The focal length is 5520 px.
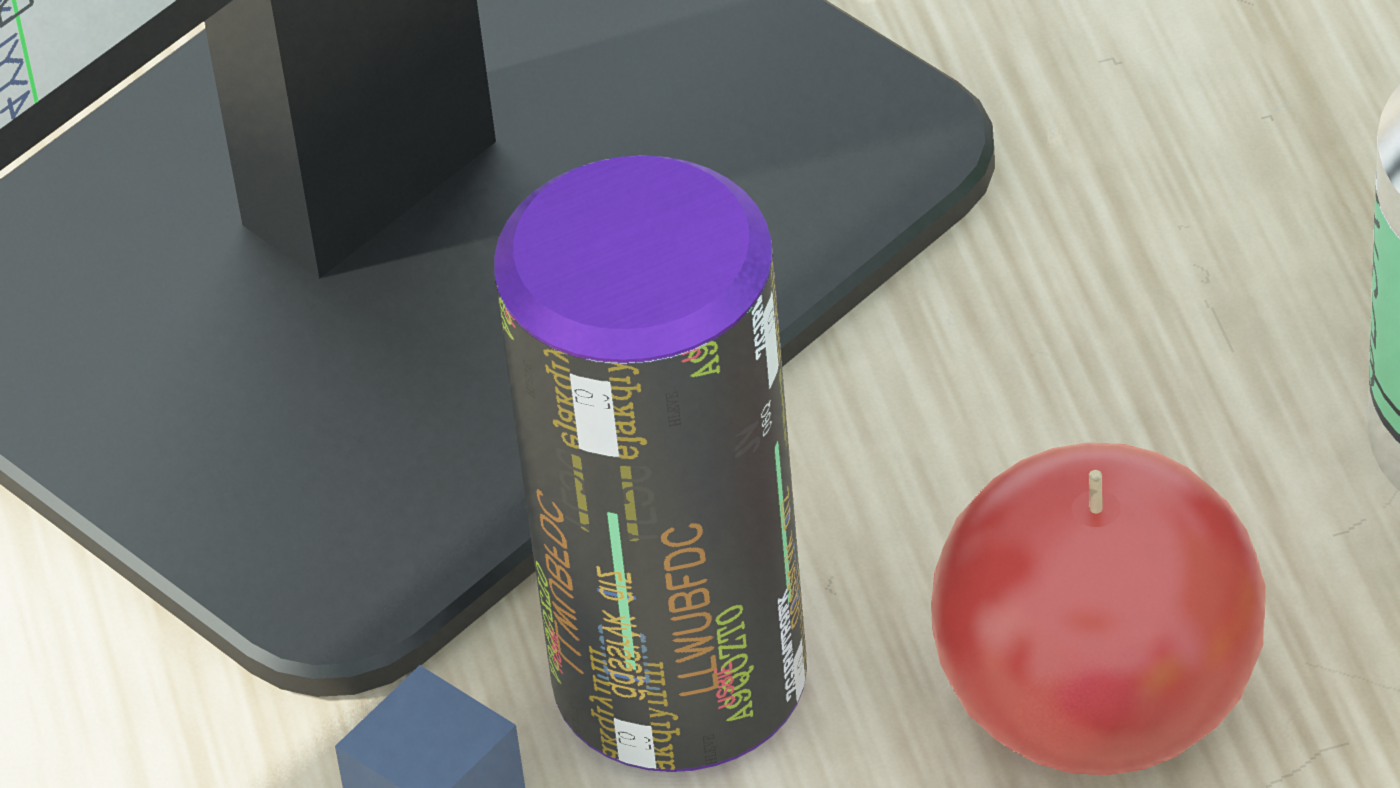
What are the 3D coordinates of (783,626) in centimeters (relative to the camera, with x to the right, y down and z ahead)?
(1.7, 4.7, 111.2)

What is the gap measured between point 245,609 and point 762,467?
0.138 metres

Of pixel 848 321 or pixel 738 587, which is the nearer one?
pixel 738 587

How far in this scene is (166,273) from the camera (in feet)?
4.004

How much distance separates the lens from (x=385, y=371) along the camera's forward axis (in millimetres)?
1197

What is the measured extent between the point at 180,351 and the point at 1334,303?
25.2 cm

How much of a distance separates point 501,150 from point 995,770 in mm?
203

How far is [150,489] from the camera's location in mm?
1179

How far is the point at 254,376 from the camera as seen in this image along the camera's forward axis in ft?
3.932

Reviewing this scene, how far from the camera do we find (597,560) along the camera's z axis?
1080mm

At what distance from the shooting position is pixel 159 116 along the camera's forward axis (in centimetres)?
125.3

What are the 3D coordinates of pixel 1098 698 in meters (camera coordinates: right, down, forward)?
(0.078, 0.060, 1.083)

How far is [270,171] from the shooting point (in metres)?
1.202

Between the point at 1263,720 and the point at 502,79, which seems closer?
the point at 1263,720

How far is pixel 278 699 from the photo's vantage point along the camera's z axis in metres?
1.151

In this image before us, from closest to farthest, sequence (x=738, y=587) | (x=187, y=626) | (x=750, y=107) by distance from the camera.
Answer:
(x=738, y=587), (x=187, y=626), (x=750, y=107)

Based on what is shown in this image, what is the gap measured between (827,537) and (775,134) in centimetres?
11.1

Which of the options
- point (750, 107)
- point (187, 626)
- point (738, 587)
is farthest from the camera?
point (750, 107)

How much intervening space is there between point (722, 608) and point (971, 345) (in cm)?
13.6

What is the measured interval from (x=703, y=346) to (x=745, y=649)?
3.63 inches

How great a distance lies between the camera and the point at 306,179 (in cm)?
119.4

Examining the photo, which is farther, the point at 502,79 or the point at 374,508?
the point at 502,79

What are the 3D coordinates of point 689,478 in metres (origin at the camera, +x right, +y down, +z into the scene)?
(-0.002, 0.016, 1.060)
